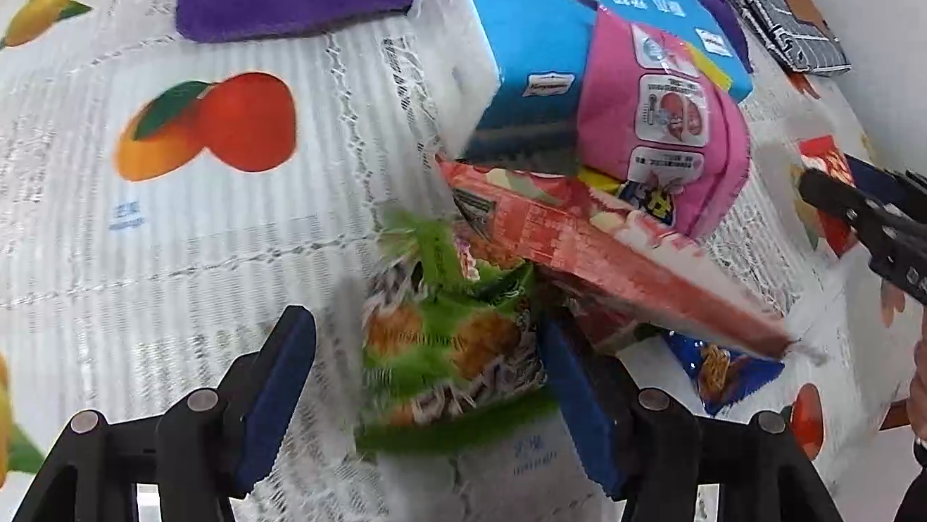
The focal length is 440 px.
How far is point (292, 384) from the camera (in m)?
0.10
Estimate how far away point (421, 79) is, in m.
0.19
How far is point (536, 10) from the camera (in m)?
0.14
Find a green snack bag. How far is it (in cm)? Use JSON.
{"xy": [452, 364], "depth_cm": 10.1}
